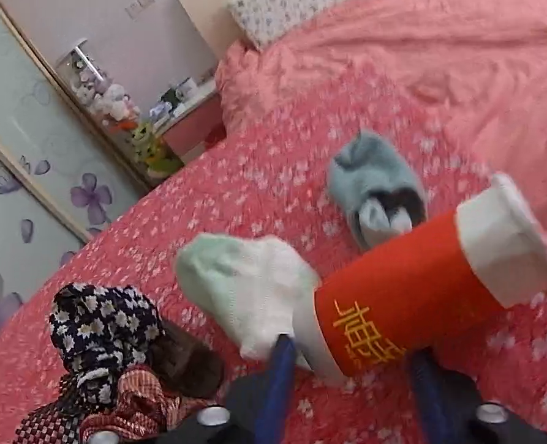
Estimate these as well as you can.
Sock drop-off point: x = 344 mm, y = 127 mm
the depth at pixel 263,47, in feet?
5.7 feet
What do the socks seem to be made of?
They seem to be made of soft knitted fabric.
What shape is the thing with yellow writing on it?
It is roughly a cylinder.
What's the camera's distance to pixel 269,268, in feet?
0.6 feet
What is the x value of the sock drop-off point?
The x value is 344 mm.
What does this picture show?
A gripper is at a red and white object with yellow writing, above a pink floral surface with socks and bunched patterned fabric on it, in a bedroom.
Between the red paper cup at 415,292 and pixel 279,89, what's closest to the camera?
the red paper cup at 415,292
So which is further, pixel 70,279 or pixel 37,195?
pixel 37,195
